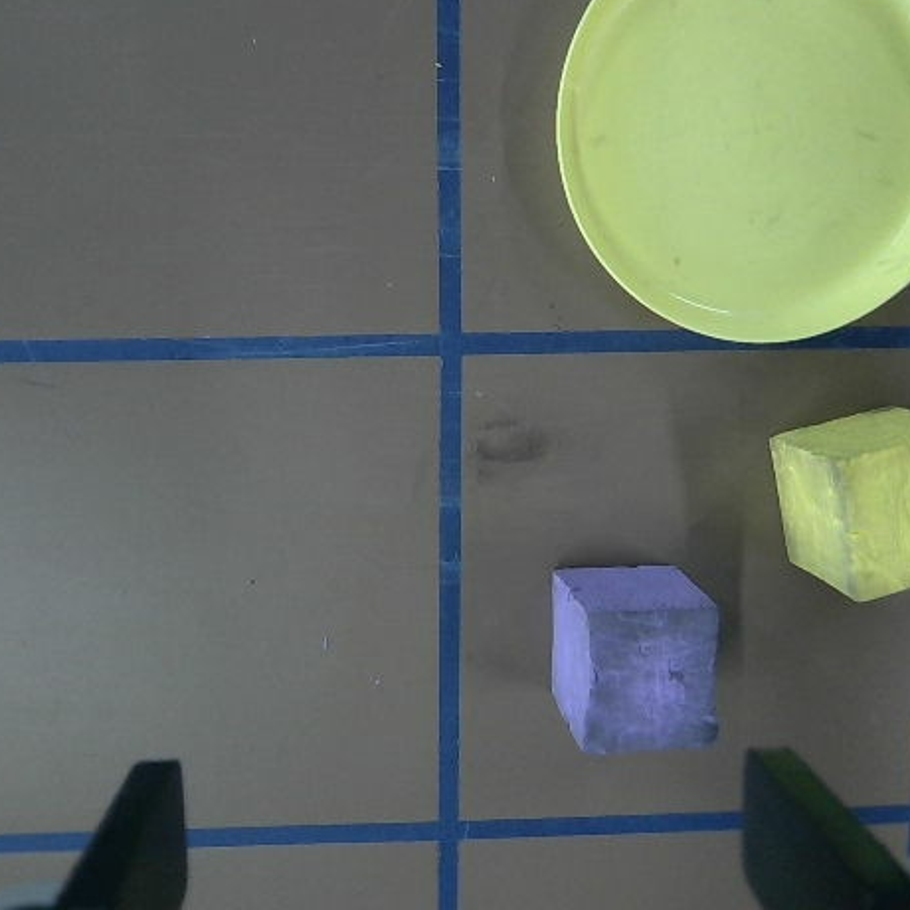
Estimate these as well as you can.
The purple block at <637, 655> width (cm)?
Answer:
7.6 cm.
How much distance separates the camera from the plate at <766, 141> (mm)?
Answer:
401 mm.
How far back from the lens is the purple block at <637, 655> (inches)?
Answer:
14.9 in.
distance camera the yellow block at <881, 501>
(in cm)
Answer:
36.9 cm.
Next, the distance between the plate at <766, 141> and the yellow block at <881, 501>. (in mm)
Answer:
162 mm.
